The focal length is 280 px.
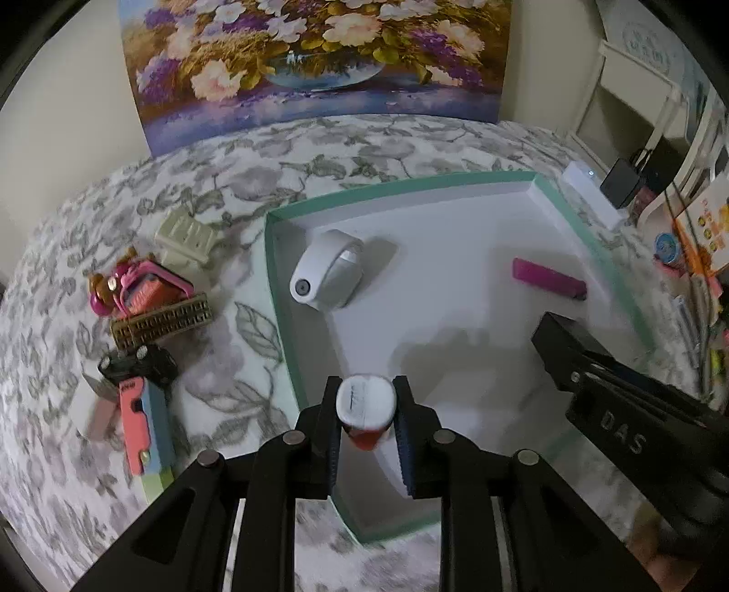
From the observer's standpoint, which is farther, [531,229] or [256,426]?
[531,229]

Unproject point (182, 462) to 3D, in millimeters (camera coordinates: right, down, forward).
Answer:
(-122, 102, 141)

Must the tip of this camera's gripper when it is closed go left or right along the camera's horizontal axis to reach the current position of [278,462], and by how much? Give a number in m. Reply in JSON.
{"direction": "left", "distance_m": 0.023}

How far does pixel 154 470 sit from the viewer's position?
121 mm

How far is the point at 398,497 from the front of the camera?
0.14m

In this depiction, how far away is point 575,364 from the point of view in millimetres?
116

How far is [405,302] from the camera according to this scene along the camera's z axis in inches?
7.64

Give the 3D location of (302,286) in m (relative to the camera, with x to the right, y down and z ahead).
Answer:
(-0.036, -0.016, 0.161)

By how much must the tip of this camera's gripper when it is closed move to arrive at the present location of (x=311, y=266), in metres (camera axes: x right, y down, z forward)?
(-0.029, -0.061, 0.025)

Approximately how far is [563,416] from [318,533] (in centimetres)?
18.4

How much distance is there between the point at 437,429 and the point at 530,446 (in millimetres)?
122

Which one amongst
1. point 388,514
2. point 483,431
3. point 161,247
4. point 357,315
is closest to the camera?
point 388,514

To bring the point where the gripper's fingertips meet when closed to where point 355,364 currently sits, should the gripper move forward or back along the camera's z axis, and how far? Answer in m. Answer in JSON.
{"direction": "forward", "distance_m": 0.044}

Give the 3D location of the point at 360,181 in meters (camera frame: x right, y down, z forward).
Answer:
(-0.003, -0.130, 0.256)

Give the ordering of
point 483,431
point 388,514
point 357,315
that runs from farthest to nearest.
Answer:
point 357,315, point 483,431, point 388,514

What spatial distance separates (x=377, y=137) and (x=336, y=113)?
103 millimetres

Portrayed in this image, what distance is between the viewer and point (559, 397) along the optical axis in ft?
0.53

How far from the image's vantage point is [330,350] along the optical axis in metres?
0.18

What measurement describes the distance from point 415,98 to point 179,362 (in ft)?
1.46

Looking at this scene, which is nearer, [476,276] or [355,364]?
[355,364]

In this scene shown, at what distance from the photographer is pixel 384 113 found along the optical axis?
34.2 centimetres

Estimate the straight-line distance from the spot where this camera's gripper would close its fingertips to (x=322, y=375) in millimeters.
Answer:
47

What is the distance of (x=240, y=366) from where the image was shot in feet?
0.57

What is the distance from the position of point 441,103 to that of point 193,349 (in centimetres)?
45.3

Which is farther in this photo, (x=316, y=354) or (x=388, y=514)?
(x=316, y=354)

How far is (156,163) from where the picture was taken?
1.009 feet
